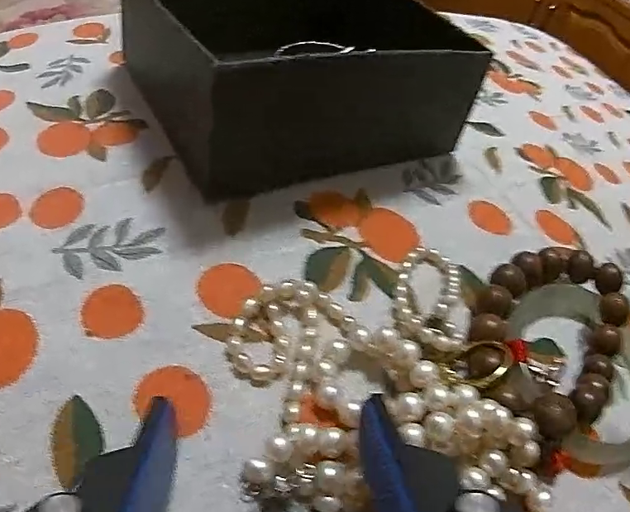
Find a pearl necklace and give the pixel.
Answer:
[334,389]

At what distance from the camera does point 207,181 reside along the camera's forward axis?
0.567 feet

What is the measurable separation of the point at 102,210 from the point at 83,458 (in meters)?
0.091

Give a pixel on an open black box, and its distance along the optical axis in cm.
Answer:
[304, 116], 17.1 cm

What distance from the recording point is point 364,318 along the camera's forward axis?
16.1 cm

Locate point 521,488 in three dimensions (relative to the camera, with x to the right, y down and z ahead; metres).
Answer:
(0.057, 0.062, 0.120)

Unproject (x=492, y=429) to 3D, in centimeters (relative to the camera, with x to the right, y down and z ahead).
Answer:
(4.8, 4.5, 12.4)

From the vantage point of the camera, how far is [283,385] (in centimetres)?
13.9

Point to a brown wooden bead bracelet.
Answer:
(593, 367)

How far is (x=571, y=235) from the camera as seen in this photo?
217 millimetres

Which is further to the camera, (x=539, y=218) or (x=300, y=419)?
(x=539, y=218)

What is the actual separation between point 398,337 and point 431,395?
23 millimetres

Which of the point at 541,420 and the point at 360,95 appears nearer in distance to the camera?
the point at 541,420

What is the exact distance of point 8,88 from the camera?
21.6cm

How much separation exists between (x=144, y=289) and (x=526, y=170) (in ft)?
0.642

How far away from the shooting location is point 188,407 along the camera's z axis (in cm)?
12.9

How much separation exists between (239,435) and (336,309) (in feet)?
0.170

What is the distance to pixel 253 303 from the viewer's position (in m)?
0.153

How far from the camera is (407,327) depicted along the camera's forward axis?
158mm

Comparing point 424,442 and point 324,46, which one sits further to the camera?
point 324,46
